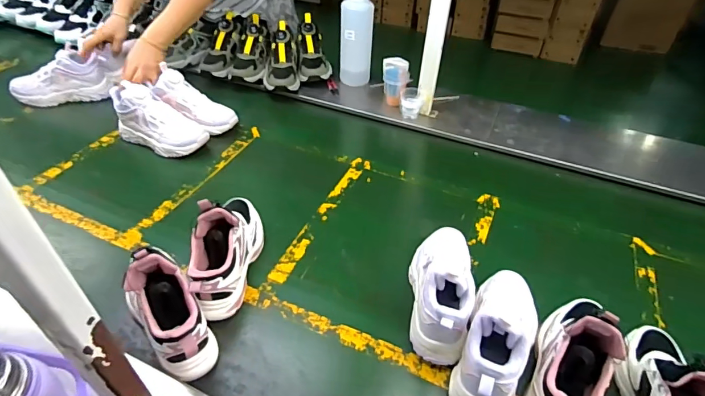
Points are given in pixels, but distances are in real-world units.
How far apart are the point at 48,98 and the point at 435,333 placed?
1267 millimetres

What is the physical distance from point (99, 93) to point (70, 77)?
0.265ft

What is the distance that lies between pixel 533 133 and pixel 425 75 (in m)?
0.35

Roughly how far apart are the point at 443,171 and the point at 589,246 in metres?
0.36

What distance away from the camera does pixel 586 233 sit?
884mm

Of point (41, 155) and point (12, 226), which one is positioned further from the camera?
point (41, 155)

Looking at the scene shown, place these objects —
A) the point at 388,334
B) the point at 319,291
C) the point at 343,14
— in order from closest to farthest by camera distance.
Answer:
the point at 388,334, the point at 319,291, the point at 343,14

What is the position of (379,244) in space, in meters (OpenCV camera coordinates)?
(0.054, 0.093, 0.831)

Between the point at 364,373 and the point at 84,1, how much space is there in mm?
1663

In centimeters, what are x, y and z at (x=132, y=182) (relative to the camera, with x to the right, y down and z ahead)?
(-53.2, -3.7, 101.7)

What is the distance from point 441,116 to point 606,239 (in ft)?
1.72

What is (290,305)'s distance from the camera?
2.334 feet

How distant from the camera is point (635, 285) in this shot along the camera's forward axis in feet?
2.54

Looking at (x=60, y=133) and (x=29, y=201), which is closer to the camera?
(x=29, y=201)

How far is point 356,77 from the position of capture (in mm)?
1304

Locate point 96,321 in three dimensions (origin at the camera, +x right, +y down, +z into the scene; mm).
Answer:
(-163, 79, 268)

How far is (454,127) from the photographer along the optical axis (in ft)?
3.79

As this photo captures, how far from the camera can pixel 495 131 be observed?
1133mm

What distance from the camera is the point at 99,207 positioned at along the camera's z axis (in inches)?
38.51

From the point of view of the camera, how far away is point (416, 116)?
1.16 metres

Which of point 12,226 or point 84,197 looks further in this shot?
point 84,197

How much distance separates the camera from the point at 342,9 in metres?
1.17

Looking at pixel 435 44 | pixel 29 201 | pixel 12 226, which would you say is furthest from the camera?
pixel 435 44
